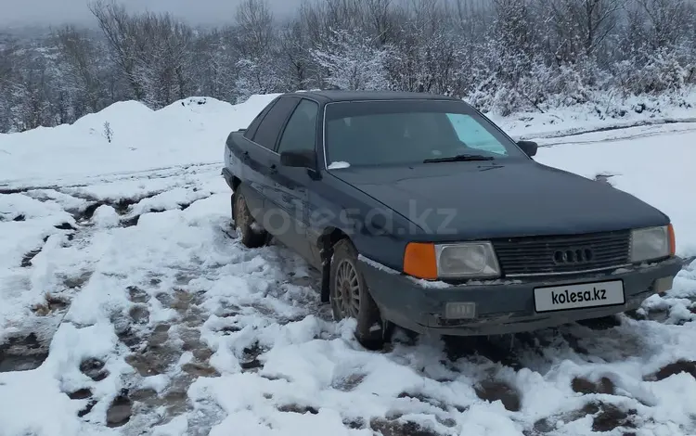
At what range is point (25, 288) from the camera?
14.9 ft

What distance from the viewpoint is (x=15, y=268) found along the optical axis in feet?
16.4

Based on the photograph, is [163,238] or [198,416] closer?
[198,416]

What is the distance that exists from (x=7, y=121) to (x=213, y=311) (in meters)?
60.1

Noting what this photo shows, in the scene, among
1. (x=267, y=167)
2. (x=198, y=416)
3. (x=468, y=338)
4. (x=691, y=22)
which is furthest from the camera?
(x=691, y=22)

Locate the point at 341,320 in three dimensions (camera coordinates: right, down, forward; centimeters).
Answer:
(-4, 62, 365)

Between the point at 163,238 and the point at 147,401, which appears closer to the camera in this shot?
the point at 147,401

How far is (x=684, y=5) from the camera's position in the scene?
22.5 metres

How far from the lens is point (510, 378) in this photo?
304 centimetres

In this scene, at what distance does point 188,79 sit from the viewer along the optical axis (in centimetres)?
4672

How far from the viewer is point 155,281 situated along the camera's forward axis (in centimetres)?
467

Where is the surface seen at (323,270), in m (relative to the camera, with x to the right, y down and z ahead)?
(-0.16, 0.34, 3.87)

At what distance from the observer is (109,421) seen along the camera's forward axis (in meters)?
2.78

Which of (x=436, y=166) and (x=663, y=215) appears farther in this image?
(x=436, y=166)

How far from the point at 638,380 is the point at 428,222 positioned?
1288 mm

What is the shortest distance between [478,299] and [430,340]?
0.77 m

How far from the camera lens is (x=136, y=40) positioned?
145 ft

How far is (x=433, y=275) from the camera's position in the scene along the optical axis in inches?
113

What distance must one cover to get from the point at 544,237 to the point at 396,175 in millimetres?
1130

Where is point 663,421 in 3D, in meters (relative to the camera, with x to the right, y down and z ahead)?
(1.37, 0.88, 2.60)

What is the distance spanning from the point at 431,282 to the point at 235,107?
14.8 metres

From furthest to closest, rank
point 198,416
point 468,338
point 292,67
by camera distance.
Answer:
1. point 292,67
2. point 468,338
3. point 198,416

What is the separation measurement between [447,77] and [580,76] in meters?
4.16
